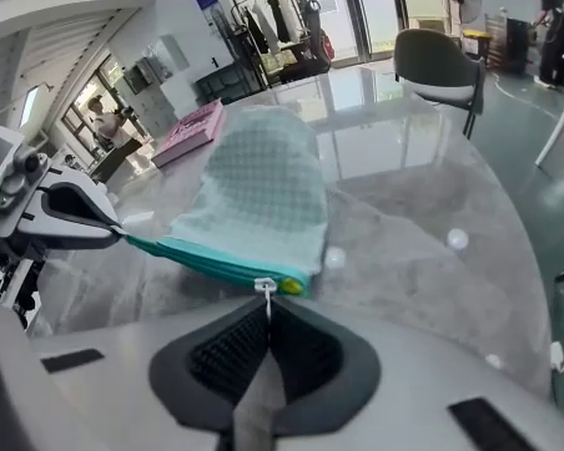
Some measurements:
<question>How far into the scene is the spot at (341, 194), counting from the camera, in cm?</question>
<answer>It's 17.1 cm away.</answer>
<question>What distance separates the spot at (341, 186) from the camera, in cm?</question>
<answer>About 17.7 cm from the camera.</answer>
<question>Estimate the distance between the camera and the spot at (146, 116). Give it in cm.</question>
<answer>Close to 253.3 cm.</answer>
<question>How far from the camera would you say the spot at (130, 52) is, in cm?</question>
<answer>I'd estimate 180.3 cm.</answer>
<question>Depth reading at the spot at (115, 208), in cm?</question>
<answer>35.0 cm, roughly.</answer>
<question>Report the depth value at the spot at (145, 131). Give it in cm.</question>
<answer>275.3 cm from the camera.</answer>
